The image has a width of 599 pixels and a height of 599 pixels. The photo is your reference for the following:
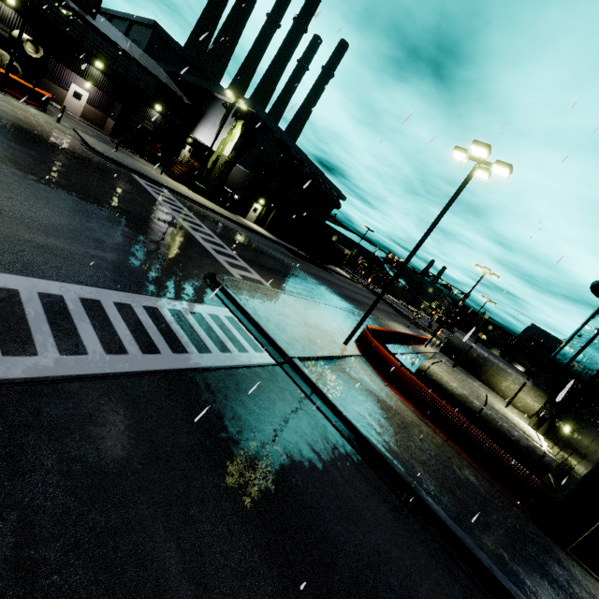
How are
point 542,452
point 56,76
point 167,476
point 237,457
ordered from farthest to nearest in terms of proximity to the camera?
point 56,76 > point 542,452 > point 237,457 > point 167,476

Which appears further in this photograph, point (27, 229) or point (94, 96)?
point (94, 96)

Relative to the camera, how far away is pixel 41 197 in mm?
9625

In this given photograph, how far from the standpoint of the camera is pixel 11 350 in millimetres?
4508

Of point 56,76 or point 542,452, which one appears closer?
point 542,452

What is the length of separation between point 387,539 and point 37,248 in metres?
9.87

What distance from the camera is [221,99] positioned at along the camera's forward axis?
3372 cm

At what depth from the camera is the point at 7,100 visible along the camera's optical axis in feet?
60.0

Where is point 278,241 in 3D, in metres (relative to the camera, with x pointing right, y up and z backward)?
(-2.64, 7.21, -37.53)

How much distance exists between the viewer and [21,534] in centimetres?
291

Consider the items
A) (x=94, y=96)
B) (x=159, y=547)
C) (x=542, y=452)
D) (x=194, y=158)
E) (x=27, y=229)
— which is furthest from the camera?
(x=194, y=158)

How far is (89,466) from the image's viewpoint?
377cm

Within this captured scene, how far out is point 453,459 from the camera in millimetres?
10555

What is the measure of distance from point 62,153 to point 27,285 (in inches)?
550

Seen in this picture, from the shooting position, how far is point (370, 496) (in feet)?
21.0

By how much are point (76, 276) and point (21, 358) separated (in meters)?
3.15

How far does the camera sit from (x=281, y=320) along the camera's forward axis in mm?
12102

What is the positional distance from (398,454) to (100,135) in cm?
3578

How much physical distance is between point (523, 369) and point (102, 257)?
94111mm

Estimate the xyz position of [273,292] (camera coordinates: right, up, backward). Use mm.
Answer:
(-1307, 356, -15203)

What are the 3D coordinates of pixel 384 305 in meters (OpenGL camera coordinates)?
(14.62, -1.05, -51.69)

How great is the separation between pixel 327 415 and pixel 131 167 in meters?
23.6

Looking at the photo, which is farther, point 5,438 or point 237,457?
point 237,457
